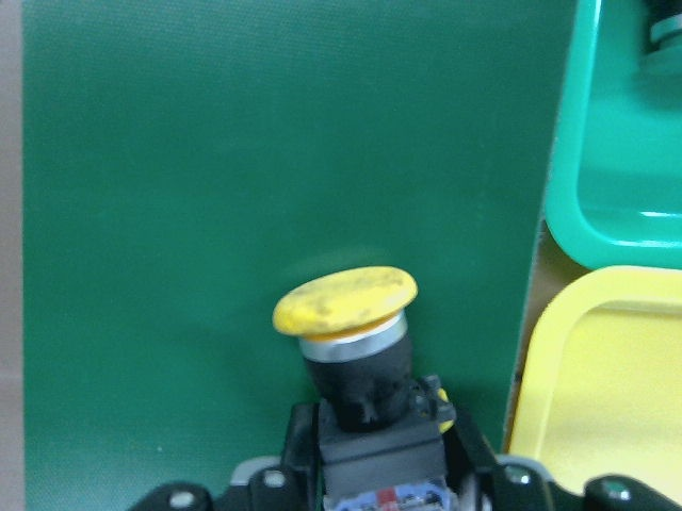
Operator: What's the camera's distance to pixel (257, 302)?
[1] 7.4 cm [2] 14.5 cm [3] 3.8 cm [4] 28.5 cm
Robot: [2]
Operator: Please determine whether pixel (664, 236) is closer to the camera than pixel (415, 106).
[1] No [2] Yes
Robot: [1]
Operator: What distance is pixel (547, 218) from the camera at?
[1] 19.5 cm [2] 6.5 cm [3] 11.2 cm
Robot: [1]
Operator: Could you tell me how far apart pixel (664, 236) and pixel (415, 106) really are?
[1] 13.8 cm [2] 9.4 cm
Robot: [1]
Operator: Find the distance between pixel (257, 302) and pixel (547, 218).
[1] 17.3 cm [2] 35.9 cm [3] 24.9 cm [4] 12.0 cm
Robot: [4]
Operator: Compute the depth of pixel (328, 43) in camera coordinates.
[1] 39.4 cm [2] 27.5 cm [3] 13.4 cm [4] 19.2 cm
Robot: [3]
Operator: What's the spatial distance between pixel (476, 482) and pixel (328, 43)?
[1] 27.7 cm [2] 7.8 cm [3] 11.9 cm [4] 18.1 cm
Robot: [3]
